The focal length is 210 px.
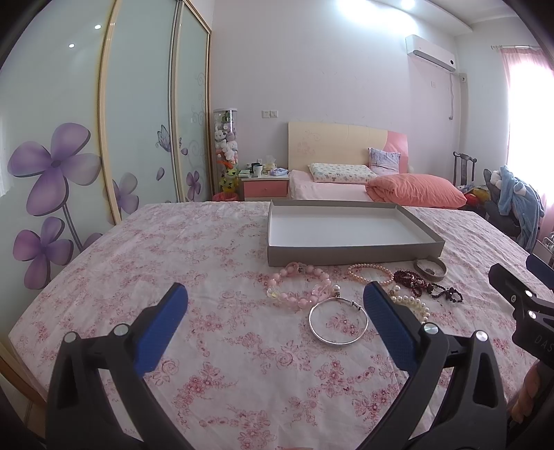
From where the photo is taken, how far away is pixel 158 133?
1.199 m

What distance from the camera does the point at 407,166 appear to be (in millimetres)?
2214

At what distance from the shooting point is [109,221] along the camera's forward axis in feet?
2.490

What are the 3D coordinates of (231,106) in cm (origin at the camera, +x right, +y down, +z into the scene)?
(-50.2, -132.7, 206.9)

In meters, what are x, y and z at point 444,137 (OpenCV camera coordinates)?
(2.389, -1.258, 2.107)

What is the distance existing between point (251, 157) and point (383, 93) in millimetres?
1803

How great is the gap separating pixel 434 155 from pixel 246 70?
266.4cm

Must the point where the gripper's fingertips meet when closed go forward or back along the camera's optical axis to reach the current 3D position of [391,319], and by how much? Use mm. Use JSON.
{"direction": "back", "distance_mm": 54}

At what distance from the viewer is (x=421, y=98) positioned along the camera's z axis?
75.38 inches

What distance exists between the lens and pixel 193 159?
5.919ft

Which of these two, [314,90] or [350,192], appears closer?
[350,192]

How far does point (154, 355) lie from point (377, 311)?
0.103 meters

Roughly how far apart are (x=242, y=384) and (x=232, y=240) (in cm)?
27.0

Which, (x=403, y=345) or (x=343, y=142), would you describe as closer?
(x=403, y=345)

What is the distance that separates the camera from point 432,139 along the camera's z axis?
2.139 meters

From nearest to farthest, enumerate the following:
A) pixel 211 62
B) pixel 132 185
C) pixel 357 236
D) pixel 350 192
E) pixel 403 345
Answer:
pixel 403 345 → pixel 357 236 → pixel 132 185 → pixel 350 192 → pixel 211 62

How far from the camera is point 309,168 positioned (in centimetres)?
220.8

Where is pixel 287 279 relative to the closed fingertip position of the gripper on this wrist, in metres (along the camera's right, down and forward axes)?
(0.017, 0.040, 0.161)

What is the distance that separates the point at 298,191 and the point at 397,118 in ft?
5.644

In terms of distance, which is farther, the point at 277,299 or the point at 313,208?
the point at 313,208

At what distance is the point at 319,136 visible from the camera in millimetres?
2160

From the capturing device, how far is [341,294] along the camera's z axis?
10.20 inches

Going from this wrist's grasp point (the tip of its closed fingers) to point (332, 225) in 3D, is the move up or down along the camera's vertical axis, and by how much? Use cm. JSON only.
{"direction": "up", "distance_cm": 3.6}

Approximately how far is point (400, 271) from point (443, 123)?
3158mm

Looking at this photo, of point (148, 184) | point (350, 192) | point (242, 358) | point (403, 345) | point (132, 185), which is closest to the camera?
point (403, 345)

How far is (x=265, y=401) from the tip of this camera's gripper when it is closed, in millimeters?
115

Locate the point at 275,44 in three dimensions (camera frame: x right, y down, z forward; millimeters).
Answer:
(-8, -2043, 1746)
